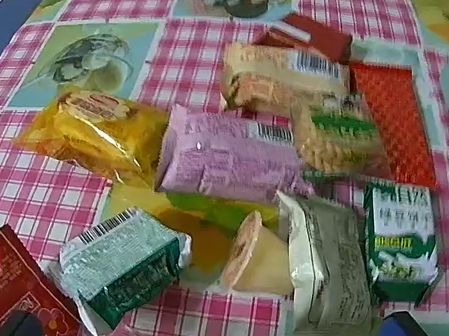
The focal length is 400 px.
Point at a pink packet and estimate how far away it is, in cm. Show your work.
Position in the image: (223, 156)
Endpoints: (162, 147), (301, 163)
Apparent span = sqrt((301 - 162)^2 + (163 - 147)^2) = 140 px
Real span: about 8.2 cm
Depth = focal length * real span / apparent span = 400 * 8.2 / 140 = 23.4 cm
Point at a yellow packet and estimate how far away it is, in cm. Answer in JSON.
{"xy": [109, 136], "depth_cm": 23.2}
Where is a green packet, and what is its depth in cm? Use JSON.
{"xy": [401, 251], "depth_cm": 19.9}
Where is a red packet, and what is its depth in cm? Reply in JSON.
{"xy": [17, 283], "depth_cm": 18.9}
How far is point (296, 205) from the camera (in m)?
0.197
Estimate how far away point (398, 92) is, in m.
0.275
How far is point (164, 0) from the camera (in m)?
0.361
